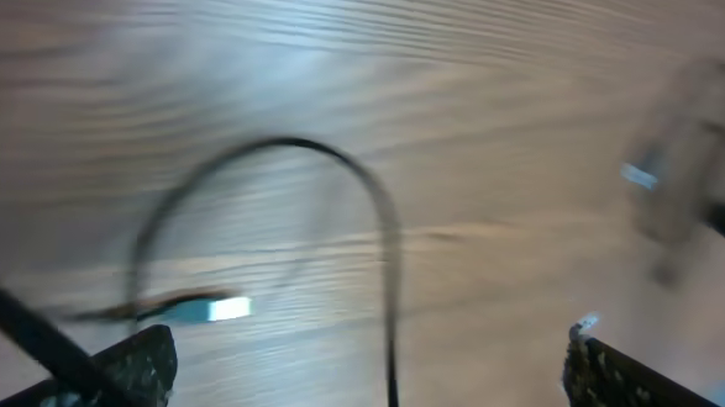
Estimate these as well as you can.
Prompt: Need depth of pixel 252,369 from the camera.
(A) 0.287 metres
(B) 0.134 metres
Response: A

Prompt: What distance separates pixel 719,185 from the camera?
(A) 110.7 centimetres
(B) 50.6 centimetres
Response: B

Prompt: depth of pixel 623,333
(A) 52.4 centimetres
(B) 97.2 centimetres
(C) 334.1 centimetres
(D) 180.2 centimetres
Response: A

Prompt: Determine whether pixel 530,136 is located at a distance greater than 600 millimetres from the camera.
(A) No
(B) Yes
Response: A

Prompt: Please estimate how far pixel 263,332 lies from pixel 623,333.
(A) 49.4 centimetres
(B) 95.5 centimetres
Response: A

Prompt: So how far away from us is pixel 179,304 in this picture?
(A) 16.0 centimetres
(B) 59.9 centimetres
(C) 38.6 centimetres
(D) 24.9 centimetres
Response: D

